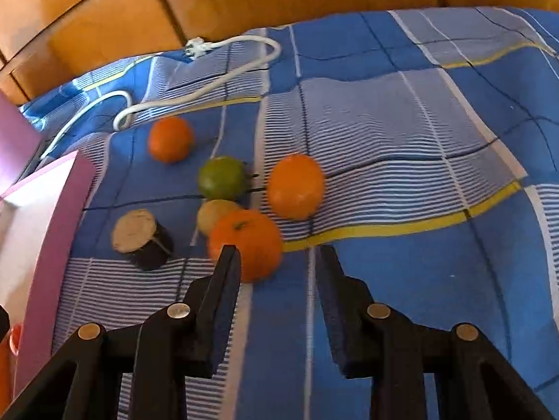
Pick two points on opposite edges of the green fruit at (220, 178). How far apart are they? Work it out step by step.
Actual size ≈ 3.4 cm
Edges: (198, 178), (248, 178)
Apparent size = 248 - 198 = 50 px
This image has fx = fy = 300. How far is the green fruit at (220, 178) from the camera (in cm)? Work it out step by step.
Depth = focal length * actual size / apparent size = 300 * 3.4 / 50 = 20.4 cm
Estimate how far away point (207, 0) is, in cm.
36.5
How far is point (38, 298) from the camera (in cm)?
15.6
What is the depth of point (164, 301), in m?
0.161
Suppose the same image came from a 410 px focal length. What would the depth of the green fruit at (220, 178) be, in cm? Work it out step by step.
Depth = focal length * actual size / apparent size = 410 * 3.4 / 50 = 27.9 cm
